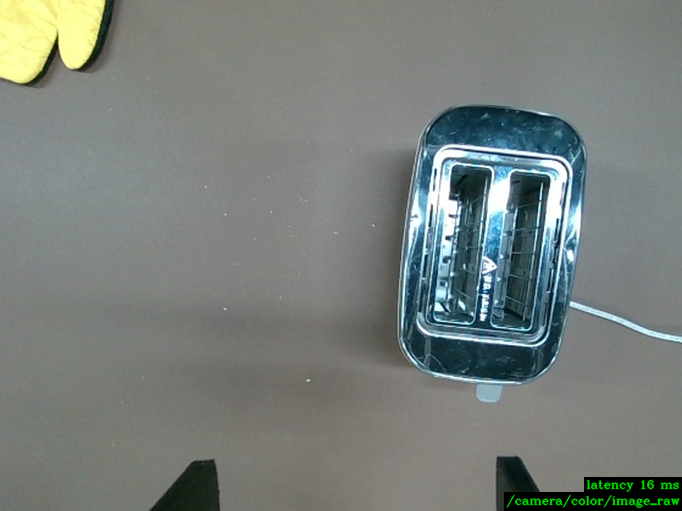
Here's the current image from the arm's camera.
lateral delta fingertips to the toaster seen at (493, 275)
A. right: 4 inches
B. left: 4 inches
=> A
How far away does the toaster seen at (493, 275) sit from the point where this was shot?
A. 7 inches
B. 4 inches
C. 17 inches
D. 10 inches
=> C
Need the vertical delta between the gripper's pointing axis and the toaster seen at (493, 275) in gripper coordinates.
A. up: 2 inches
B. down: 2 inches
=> A
